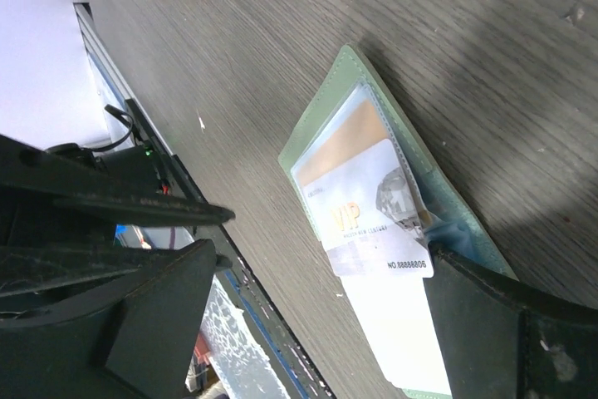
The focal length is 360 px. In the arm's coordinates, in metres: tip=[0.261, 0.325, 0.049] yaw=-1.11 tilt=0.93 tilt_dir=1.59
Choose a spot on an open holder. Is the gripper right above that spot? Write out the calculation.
Open holder: at (328, 106)
Spot straight below the gripper: (361, 224)
Gap right in the picture: about -0.029 m
Gap up in the picture: about 0.047 m
Picture right, in the arm's axes = (cos(yaw), sin(yaw)) = (cos(-1.11), sin(-1.11)) = (0.445, -0.896)
Picture up, in the arm's axes = (-sin(yaw), cos(yaw)) = (0.896, 0.445)
Move = gap right * picture right + gap up * picture up = -0.029 * (0.445, -0.896) + 0.047 * (0.896, 0.445) = (0.029, 0.047) m
New position = tip + move = (0.261, 0.325) + (0.029, 0.047) = (0.290, 0.372) m
Length of the move = sqrt(0.029^2 + 0.047^2) = 0.055 m
Lined up (within 0.02 m)? 0.055 >= 0.02, so no
